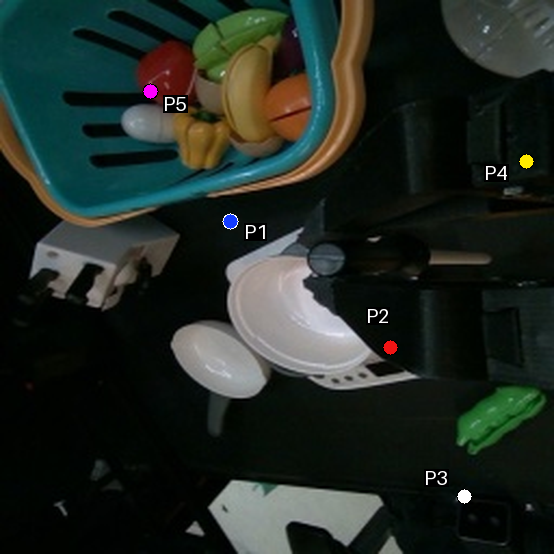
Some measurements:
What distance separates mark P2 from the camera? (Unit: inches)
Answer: 3.3
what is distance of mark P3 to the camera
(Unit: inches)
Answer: 15.1
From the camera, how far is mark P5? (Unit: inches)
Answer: 13.5
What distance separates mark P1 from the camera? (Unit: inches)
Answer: 15.6
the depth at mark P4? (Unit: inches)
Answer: 2.6
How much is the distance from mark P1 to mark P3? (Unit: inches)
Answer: 14.7
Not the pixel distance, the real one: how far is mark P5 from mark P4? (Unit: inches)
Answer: 13.7
